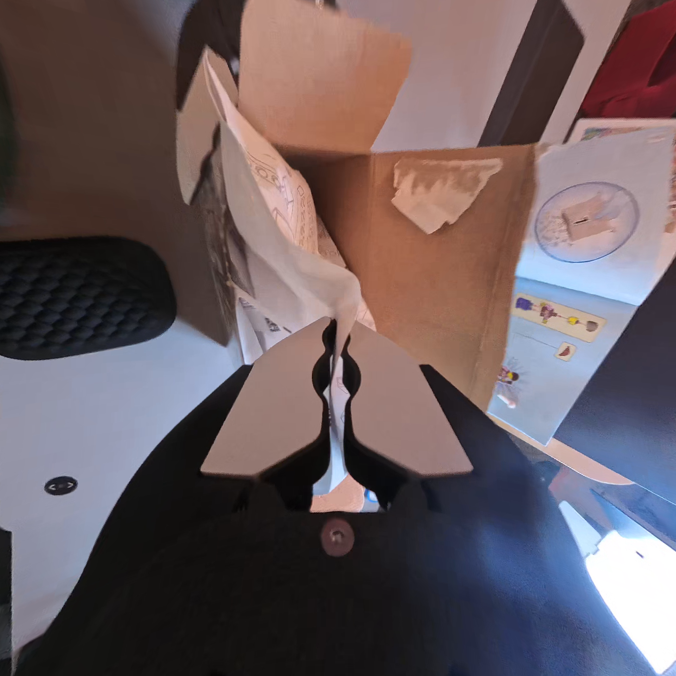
> depth from camera for the open instruction booklet located at (585, 256)
Measure in inches.
11.9 inches
> depth from camera for the white paper bag located at (285, 256)
Measure in inches.
4.4 inches
> depth from camera for the point at (109, 329)
Measure in inches.
13.2 inches
> depth from camera for the point at (280, 207)
Measure in inches.
4.8 inches
> depth from camera for the point at (665, 317)
Measure in inches.
11.6 inches
> depth from camera for the point at (3, 553)
Measure in inches.
28.2 inches
